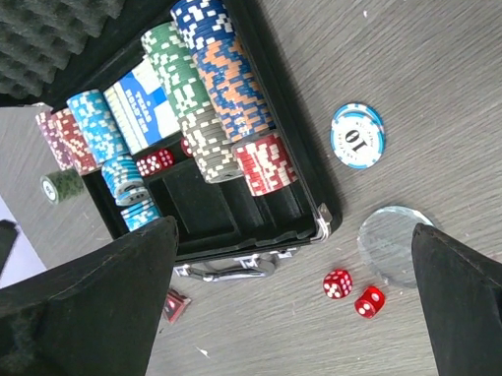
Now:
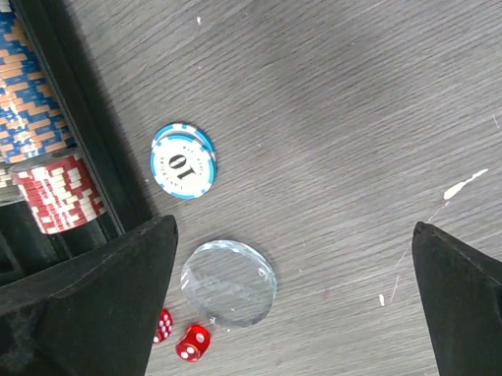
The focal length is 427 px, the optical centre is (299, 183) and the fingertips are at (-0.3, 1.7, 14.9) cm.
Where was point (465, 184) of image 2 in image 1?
out of view
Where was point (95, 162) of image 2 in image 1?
[289, 140]
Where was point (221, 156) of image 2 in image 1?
[388, 129]
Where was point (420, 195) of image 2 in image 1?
out of view
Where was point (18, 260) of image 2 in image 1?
[237, 223]
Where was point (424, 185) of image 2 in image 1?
out of view
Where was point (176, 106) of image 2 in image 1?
[350, 89]
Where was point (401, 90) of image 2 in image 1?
out of view
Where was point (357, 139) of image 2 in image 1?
out of view
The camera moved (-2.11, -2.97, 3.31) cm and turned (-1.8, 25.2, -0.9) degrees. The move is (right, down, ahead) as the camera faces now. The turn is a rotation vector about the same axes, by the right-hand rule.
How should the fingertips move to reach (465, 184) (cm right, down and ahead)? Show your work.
In image 1: out of view, so can't triangulate
Depth by eye ≈ 23.0 cm
Right of the camera = (x − centre x) × depth ÷ focal length = (465 − 299) × 23.0 ÷ 427 = 8.9 cm
Down from the camera = (y − centre y) × depth ÷ focal length = (184 − 183) × 23.0 ÷ 427 = 0.1 cm
Offset = (right, down, depth) − fingertips = (8.9, 0.1, 23.0) − (-0.3, 1.7, 14.9) = (9.2, -1.6, 8.1) cm
Between the fingers? no
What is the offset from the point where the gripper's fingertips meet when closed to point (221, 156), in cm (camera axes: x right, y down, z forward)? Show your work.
In image 1: (388, 129)
Lens distortion: small
With the camera's turn undone = (388, 129) rotated by (1.8, -25.2, 0.9) degrees = (198, 115)
Disparity in y = 115 − 156 = -41 px
Pixels from centre = 115 − 183 = -68 px
Depth = (focal length × move down − pixels from centre × move ahead) ÷ disparity = (427 × (-2.97) − (-68) × 3.31) ÷ (-41) = (-1268.19 − (-225.08)) ÷ (-41) = -1043.11 ÷ (-41) = 25.4 cm
Right of the camera = (x − centre x) × depth ÷ focal length = (221 − 299) × 25.4 ÷ 427 = -4.6 cm
Down from the camera = (y − centre y) × depth ÷ focal length = (156 − 183) × 25.4 ÷ 427 = -1.6 cm
Offset = (right, down, depth) − fingertips = (-4.6, -1.6, 25.4) − (-0.3, 1.7, 14.9) = (-4.3, -3.3, 10.5) cm
Between the fingers? no
